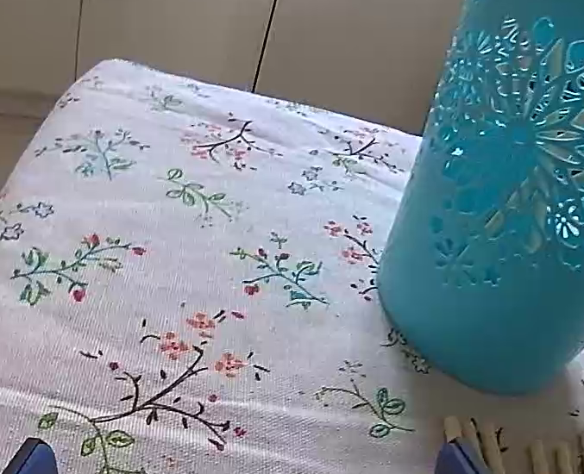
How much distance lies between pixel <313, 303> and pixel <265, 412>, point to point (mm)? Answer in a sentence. In the real scene, pixel <313, 303> and pixel <265, 412> are separated by 59 millimeters, point to point.
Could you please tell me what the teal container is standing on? It is standing on the white cloth with a floral print.
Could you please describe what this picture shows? A teal container with cut-out flower patterns stands on a surface covered by a white floral cloth, with some light wooden pieces near the bottom edge and the dark blue tips of a gripper in the lower corners.
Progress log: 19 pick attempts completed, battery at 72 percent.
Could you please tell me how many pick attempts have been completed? 19 pick attempts have been completed.
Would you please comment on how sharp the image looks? The image is a little soft and grainy, but the main objects are easy to make out.
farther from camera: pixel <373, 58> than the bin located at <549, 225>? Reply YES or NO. YES.
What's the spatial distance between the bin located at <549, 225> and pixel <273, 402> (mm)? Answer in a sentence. The straight-line distance between the bin located at <549, 225> and pixel <273, 402> is 106 millimeters.
